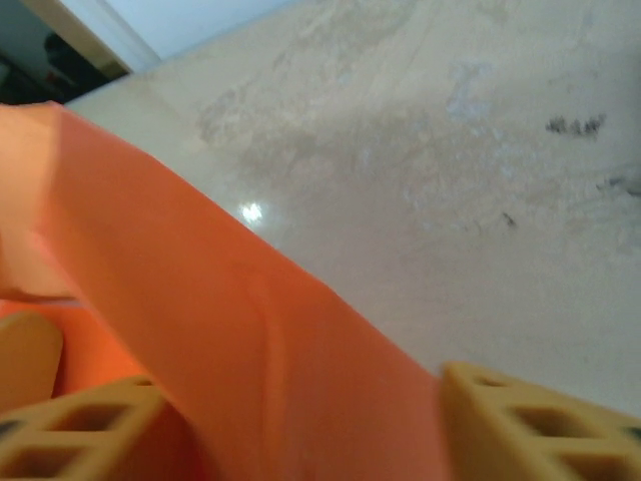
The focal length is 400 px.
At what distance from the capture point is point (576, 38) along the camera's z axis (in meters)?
0.270

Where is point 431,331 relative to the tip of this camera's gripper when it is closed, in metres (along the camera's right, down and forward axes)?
(0.065, 0.020, 0.134)

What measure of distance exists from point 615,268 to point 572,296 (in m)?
0.025

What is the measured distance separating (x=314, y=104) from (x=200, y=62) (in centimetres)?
22.6

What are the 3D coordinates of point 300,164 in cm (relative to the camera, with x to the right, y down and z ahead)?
(-1.5, -6.2, 33.6)

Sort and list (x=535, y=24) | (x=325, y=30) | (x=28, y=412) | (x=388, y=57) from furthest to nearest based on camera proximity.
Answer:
1. (x=325, y=30)
2. (x=388, y=57)
3. (x=535, y=24)
4. (x=28, y=412)

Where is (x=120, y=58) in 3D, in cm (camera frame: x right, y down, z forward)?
(-33.1, -30.1, 65.6)

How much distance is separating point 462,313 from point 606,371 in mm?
70

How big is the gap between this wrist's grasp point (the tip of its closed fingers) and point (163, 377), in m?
0.043

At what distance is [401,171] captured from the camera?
0.286 metres

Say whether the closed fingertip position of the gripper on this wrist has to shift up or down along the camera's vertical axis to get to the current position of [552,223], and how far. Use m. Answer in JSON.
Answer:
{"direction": "up", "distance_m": 0.042}

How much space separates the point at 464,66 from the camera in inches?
11.96

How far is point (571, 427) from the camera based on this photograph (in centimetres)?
6.3

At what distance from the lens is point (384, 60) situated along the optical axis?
0.348m

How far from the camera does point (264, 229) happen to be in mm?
321

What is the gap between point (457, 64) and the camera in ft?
1.010

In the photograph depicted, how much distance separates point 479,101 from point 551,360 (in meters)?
0.182

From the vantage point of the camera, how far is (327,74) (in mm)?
375

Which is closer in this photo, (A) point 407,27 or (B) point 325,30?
(A) point 407,27

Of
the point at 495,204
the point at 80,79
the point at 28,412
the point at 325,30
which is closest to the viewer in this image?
the point at 28,412

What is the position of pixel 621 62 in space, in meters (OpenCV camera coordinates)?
(0.192, -0.111, 0.248)

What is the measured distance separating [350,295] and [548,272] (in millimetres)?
116

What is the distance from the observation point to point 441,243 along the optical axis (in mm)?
249

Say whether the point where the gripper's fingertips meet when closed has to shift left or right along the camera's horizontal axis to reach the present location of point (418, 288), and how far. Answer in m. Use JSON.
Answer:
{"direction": "right", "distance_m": 0.061}

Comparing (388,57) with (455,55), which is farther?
(388,57)

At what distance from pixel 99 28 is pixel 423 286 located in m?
0.651

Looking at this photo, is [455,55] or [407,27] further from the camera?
[407,27]
